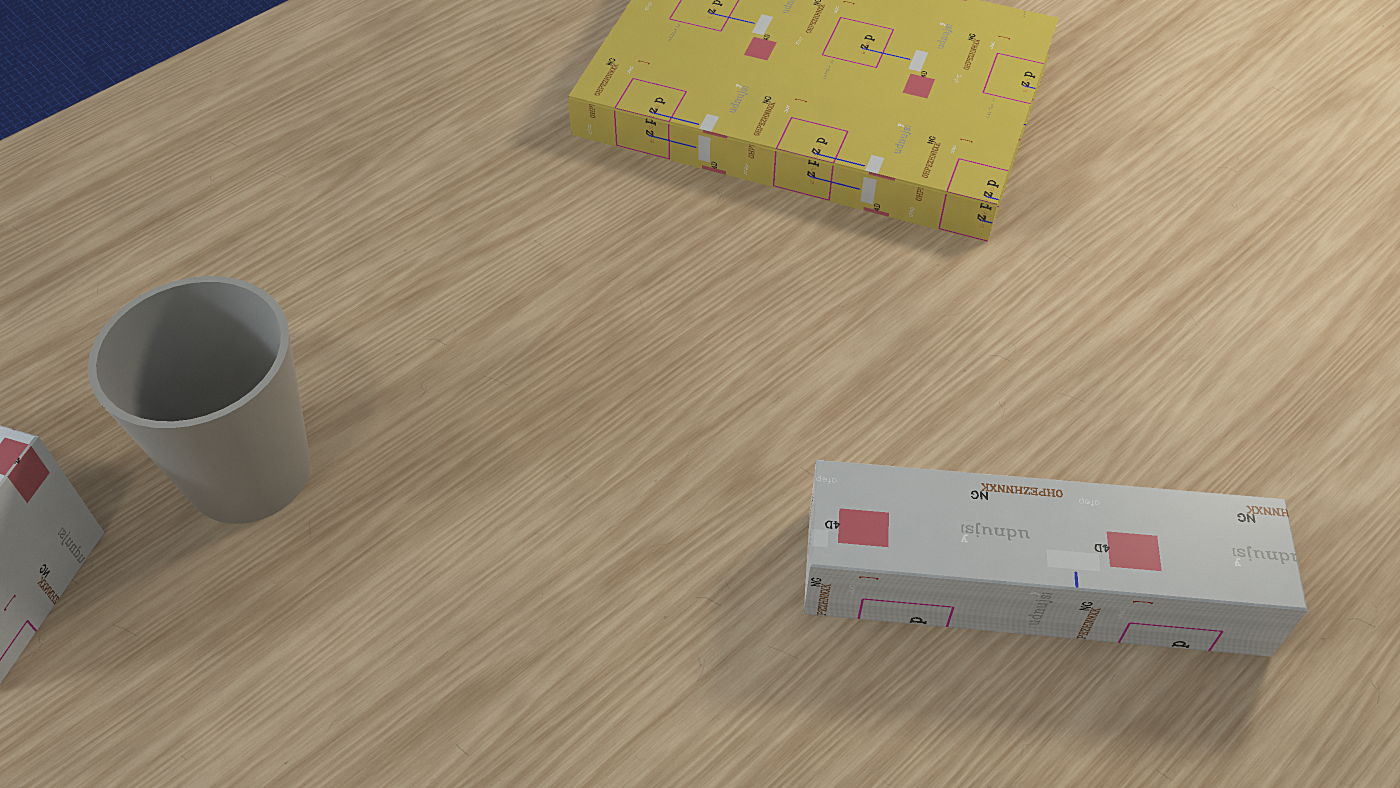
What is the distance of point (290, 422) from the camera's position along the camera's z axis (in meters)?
0.512

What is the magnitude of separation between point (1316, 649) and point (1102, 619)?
0.288ft

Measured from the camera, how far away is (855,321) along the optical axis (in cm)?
60.6

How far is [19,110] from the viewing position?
1.884 meters

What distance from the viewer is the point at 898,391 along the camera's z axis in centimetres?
58.1

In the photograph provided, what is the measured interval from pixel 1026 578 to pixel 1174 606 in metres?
0.055

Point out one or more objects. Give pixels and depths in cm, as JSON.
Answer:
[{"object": "cup", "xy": [204, 372], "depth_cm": 53.9}, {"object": "book", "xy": [827, 98], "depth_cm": 66.1}]

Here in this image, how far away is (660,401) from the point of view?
57.8 cm

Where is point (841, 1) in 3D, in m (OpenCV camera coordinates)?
(0.076, -0.210, 0.709)

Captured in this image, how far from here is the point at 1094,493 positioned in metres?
0.504

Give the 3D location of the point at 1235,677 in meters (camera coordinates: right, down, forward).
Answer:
(0.202, 0.107, 0.500)

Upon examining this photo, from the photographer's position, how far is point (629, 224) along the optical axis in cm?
64.3

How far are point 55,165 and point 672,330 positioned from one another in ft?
1.085

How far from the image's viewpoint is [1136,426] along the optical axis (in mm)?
570

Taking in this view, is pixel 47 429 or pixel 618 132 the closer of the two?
pixel 47 429

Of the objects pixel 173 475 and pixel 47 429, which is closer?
pixel 173 475

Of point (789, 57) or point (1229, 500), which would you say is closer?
point (1229, 500)

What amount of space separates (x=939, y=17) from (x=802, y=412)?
25.7cm
